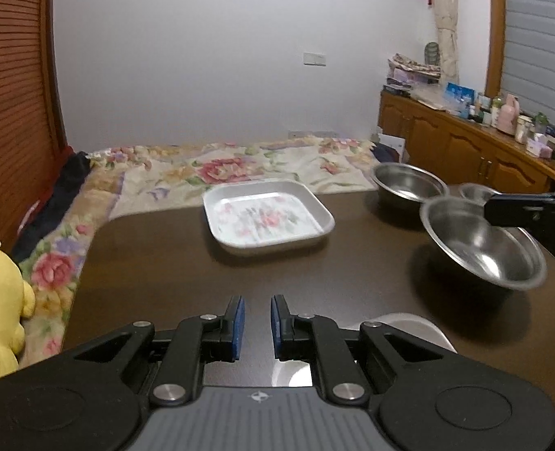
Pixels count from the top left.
camera range to the spot at (432, 288): 30.3 cm
the spot at (170, 180)–the spot at (211, 254) distance: 85.8 cm
sensor-to-spot at (261, 292) distance: 29.2 cm
depth to the spot at (197, 179): 112.9 cm
nearer item, the spot at (332, 126) vs the spot at (211, 254): The spot at (211, 254)
camera range to the spot at (170, 180): 110.1 cm
the spot at (38, 155) distance to camera: 84.2 cm
